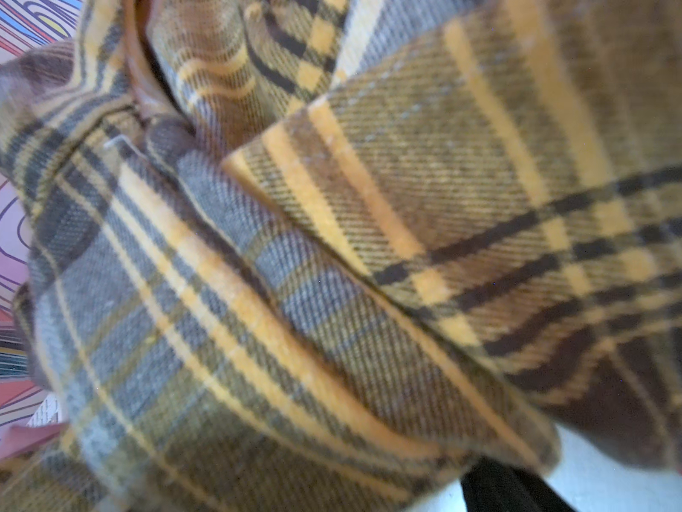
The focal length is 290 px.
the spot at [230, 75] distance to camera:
76 mm.
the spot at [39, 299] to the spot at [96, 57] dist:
66 mm.
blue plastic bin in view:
No.
